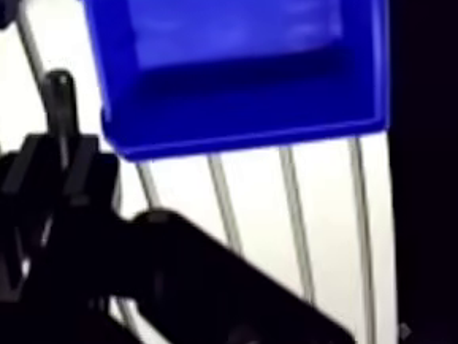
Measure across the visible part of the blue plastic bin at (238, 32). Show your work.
Real span ~ 16.9 cm
Opposite edges: (97, 66), (386, 31)
Apparent span = sqrt((386 - 97)**2 + (66 - 31)**2) = 291 px
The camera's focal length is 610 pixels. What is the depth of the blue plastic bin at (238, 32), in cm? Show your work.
Distance = focal length * real span / apparent span = 610 * 16.9 / 291 = 35.4 cm
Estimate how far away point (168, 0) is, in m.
0.379
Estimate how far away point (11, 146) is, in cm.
42.0
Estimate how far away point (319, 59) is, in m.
0.392
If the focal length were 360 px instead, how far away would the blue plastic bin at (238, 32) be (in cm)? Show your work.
Distance = focal length * real span / apparent span = 360 * 16.9 / 291 = 20.9 cm
